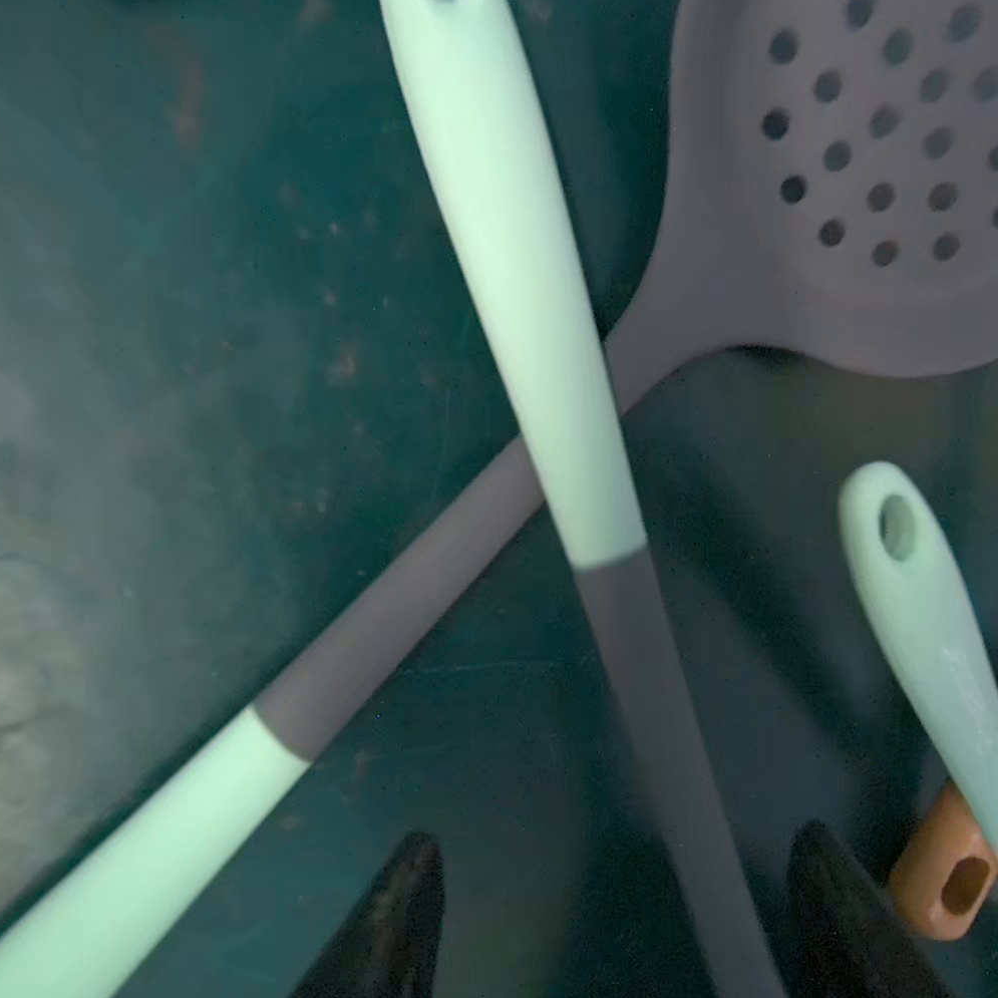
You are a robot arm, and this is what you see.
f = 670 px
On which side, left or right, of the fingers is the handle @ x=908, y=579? Right.
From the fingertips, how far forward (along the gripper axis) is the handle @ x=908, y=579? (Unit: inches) 2.2 in.
